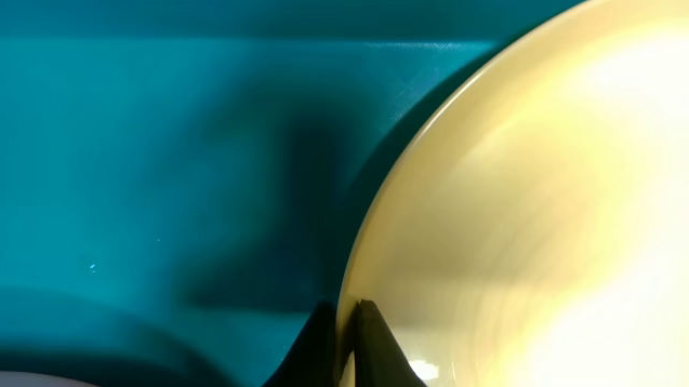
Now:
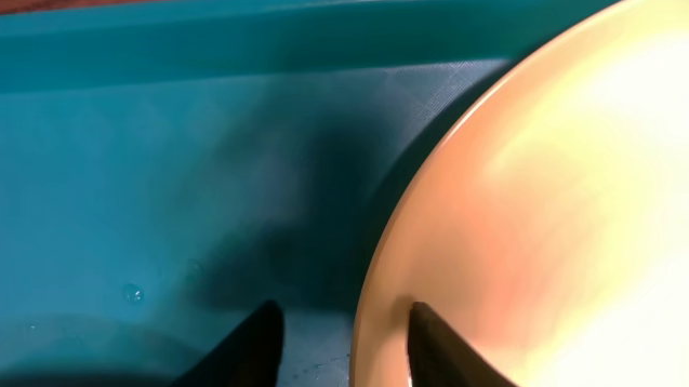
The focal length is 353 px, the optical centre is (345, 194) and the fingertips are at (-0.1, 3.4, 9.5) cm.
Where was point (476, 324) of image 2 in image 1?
[451, 313]
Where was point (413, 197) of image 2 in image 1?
[393, 184]
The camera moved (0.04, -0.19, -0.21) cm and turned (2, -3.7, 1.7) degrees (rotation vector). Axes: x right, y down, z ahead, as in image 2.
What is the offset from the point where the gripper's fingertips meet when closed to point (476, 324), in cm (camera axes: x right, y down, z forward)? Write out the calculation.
In image 1: (451, 313)
Lens distortion: small
With the camera's turn undone = (451, 313) rotated by (-2, 3.7, -1.7) degrees = (482, 326)
Disparity in x = 482 - 476 = 6 px, too small to triangulate
Depth by eye ≈ 9.8 cm
Right of the camera = (x - centre x) * depth / focal length = (476 - 345) * 9.8 / 353 = 3.6 cm
Down from the camera = (y - centre y) * depth / focal length = (324 - 194) * 9.8 / 353 = 3.6 cm
From the fingertips = (right, down, depth) - fingertips = (3.6, 3.6, 9.8) - (-0.1, 3.4, 9.5) = (3.7, 0.2, 0.3) cm
Is that point where the fingertips would close? maybe
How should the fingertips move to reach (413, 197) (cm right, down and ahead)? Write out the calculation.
In image 1: (393, 184)
Lens distortion: small
With the camera's turn undone = (393, 184) rotated by (-2, 3.7, -1.7) degrees = (416, 195)
Disparity in x = 416 - 413 = 3 px, too small to triangulate
Depth by eye ≈ 9.2 cm
Right of the camera = (x - centre x) * depth / focal length = (413 - 345) * 9.2 / 353 = 1.8 cm
Down from the camera = (y - centre y) * depth / focal length = (197 - 194) * 9.2 / 353 = 0.1 cm
From the fingertips = (right, down, depth) - fingertips = (1.8, 0.1, 9.2) - (-0.1, 3.4, 9.5) = (1.9, -3.3, -0.3) cm
Is that point where the fingertips would close? no
